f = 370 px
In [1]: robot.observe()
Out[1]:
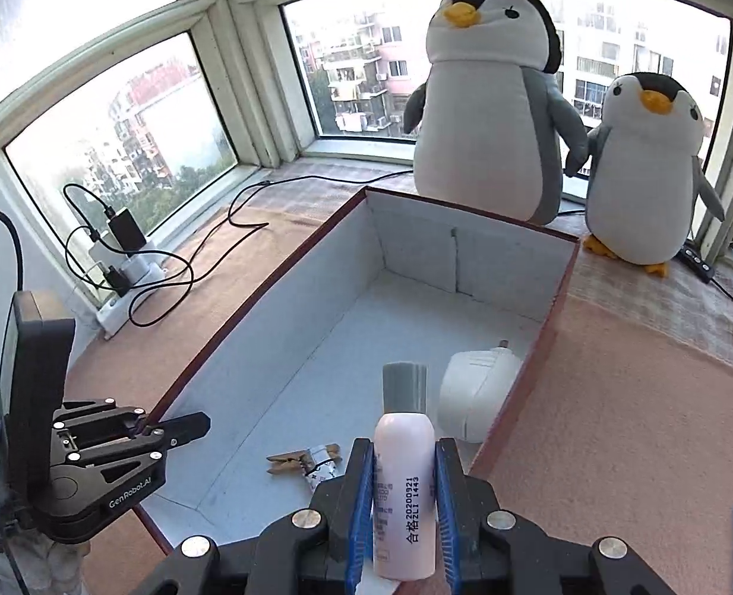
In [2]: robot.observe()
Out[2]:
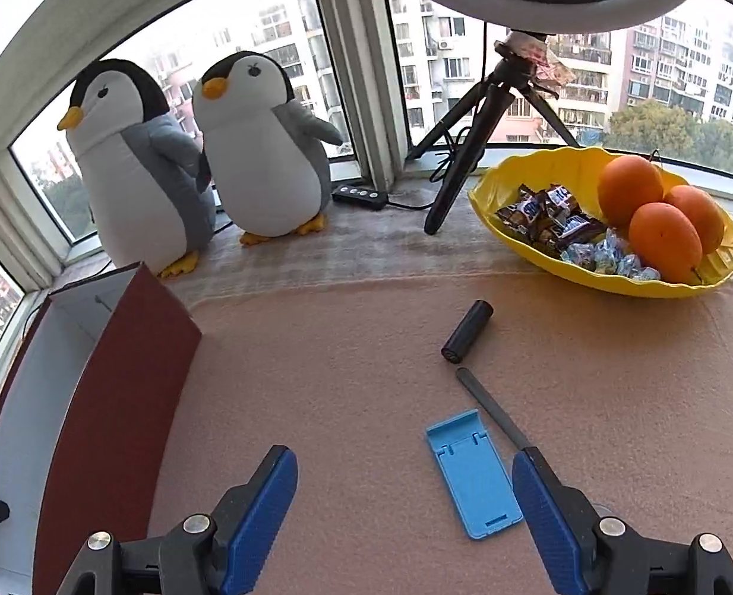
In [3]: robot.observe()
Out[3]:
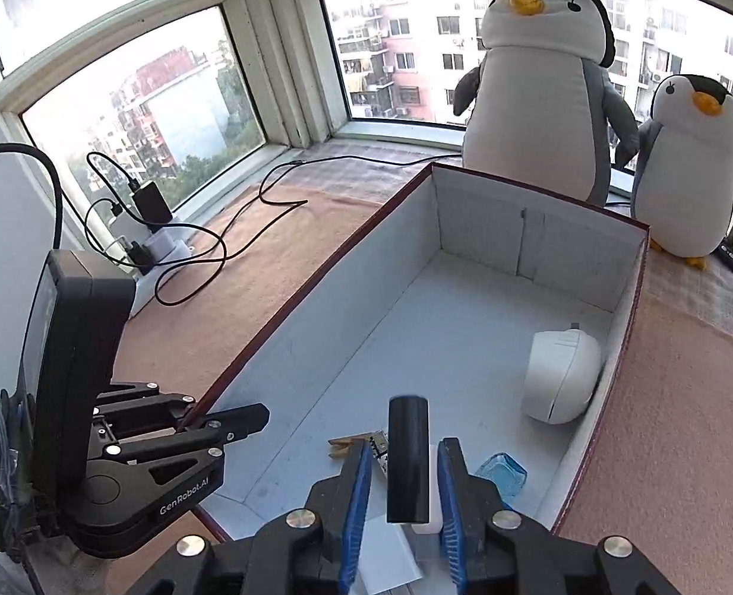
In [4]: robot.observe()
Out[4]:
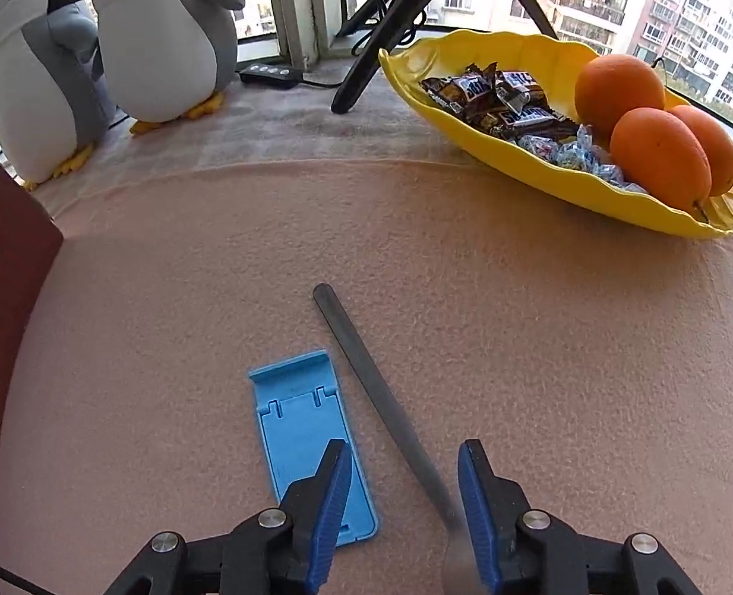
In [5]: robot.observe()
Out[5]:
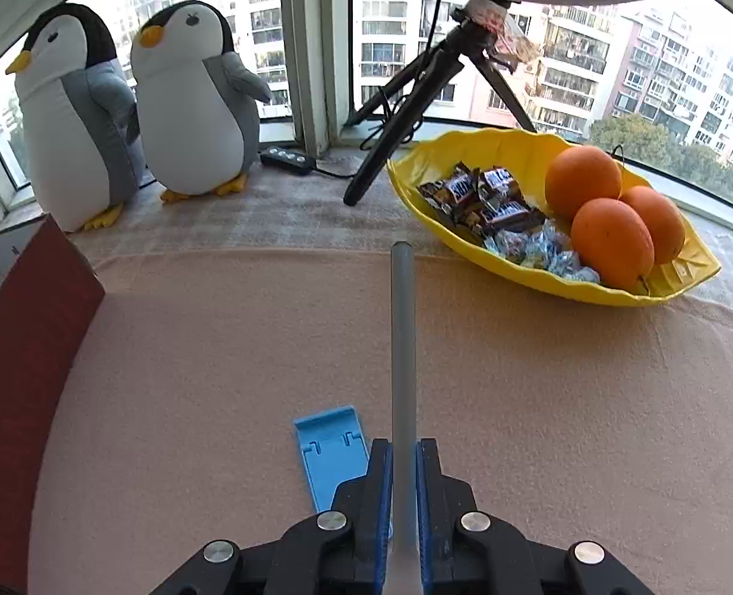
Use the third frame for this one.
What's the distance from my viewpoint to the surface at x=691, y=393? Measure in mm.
207 millimeters

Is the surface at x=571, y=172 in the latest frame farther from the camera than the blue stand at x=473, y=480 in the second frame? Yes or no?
yes

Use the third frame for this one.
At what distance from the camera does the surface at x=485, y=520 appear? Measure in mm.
66 millimeters

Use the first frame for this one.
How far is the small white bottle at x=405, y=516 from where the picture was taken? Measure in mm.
95 millimeters

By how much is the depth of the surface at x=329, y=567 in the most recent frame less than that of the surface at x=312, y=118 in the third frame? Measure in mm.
550 millimeters

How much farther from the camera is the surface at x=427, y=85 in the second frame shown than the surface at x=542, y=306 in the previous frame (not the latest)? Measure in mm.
209 millimeters

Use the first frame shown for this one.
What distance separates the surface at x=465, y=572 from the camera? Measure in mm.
55 millimeters

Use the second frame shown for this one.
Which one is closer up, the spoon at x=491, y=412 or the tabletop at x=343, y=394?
the spoon

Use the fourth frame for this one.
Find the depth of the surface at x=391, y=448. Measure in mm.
135 millimeters

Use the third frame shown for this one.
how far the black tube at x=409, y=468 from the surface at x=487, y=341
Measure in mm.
199 millimeters

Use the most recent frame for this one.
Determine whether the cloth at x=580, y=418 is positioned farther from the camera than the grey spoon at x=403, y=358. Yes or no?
yes

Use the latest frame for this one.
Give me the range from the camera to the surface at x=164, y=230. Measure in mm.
329 millimeters

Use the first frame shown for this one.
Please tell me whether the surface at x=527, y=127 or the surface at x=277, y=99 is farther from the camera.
the surface at x=277, y=99

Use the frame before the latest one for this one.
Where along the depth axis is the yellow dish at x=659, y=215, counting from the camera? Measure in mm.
130 millimeters

